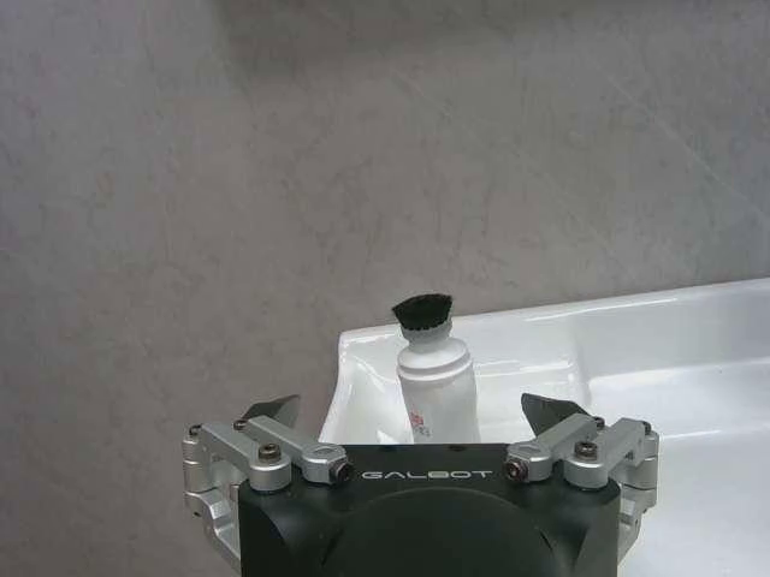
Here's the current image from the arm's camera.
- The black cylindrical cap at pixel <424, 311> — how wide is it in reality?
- About 2.9 cm across.
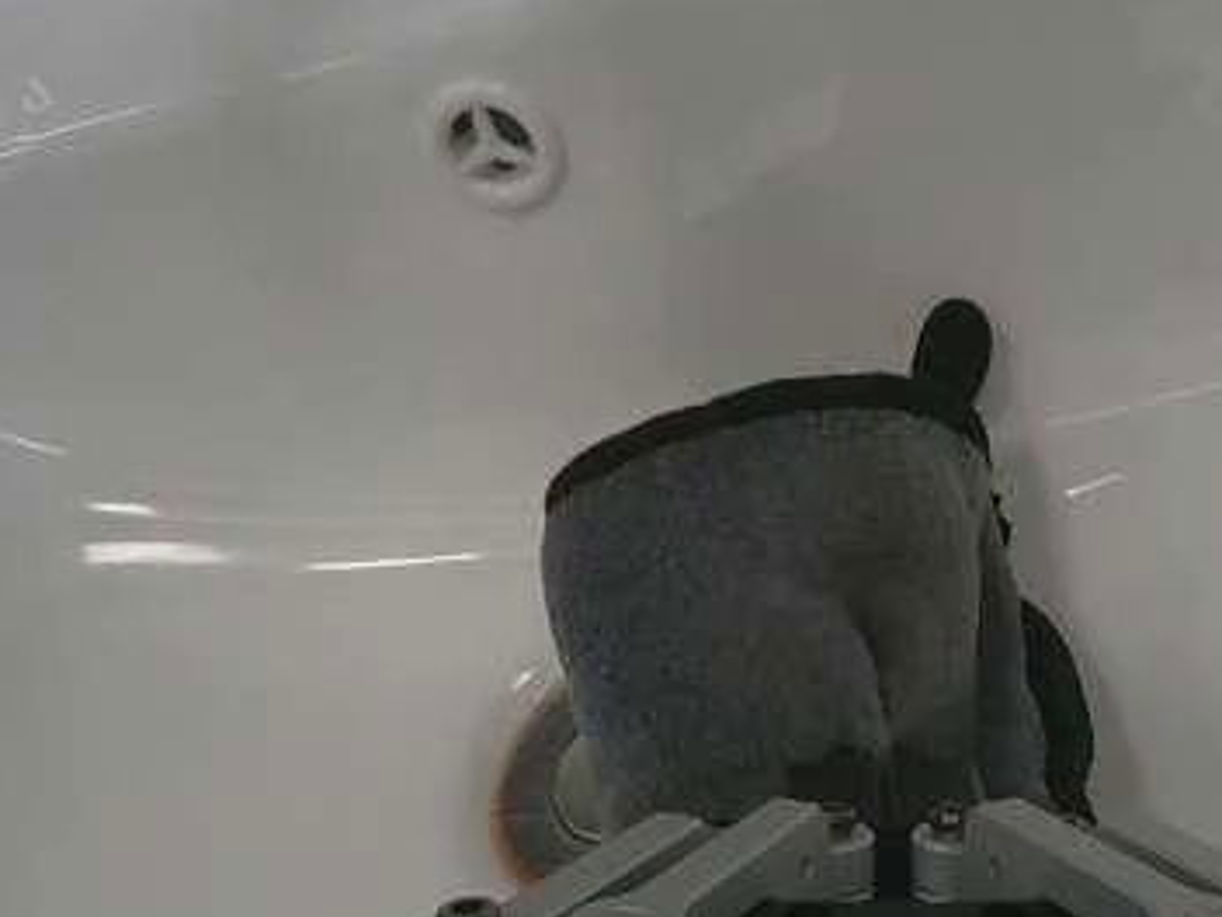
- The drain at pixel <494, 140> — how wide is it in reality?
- About 2.9 cm across.
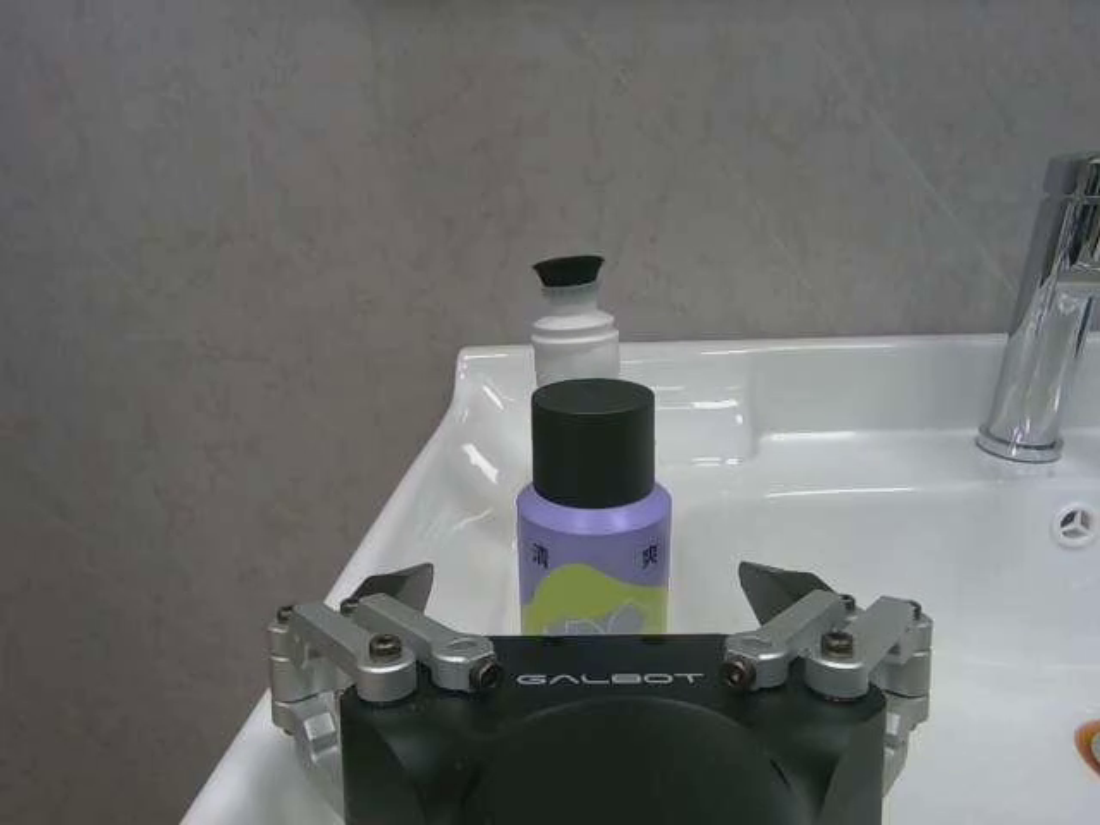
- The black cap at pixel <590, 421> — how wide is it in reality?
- About 3.3 cm across.
